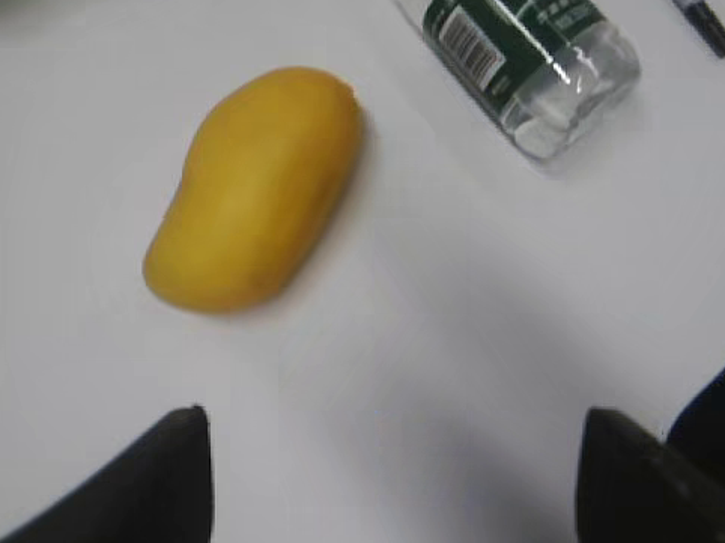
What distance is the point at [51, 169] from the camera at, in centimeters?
The camera is 35.9 cm from the point at [51, 169].
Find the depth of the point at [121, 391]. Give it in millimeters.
The depth is 343 mm.
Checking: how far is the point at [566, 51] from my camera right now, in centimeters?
It's about 28.8 cm away.
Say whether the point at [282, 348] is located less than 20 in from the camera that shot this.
yes
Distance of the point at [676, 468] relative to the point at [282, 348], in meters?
They're about 0.255 m apart.
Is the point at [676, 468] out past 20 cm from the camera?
no
